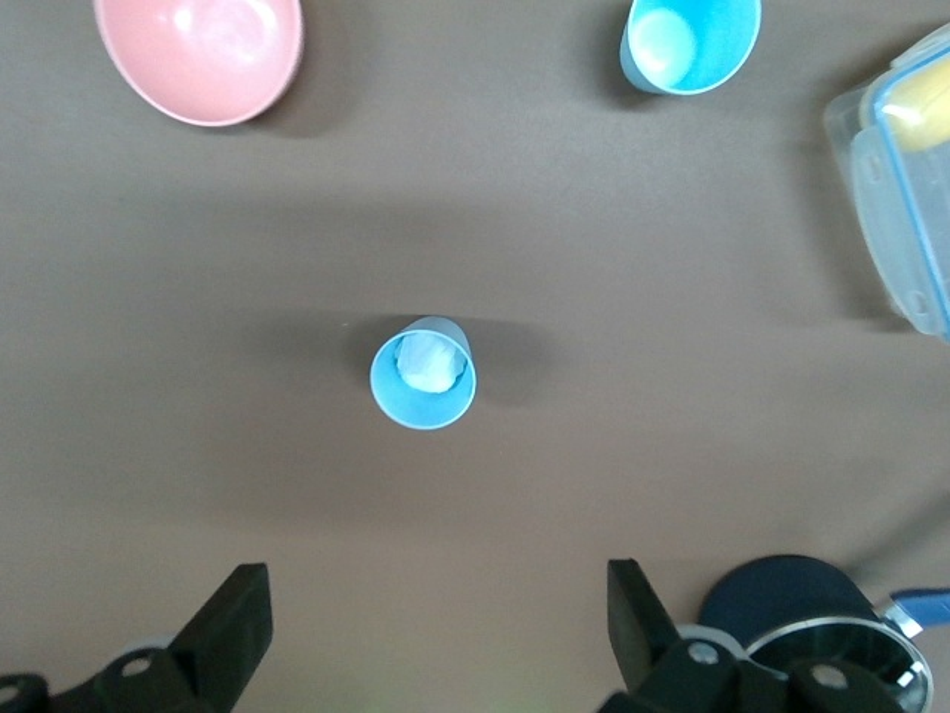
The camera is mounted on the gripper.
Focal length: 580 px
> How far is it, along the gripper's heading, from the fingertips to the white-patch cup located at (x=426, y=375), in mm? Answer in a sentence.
In the pointing direction, the distance still to close between the jaws and the white-patch cup located at (x=426, y=375) is 309 millimetres.
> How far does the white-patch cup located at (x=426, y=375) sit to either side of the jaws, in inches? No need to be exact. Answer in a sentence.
For the fingers to line up with the white-patch cup located at (x=426, y=375), the hand should shift 1 inch to the left.
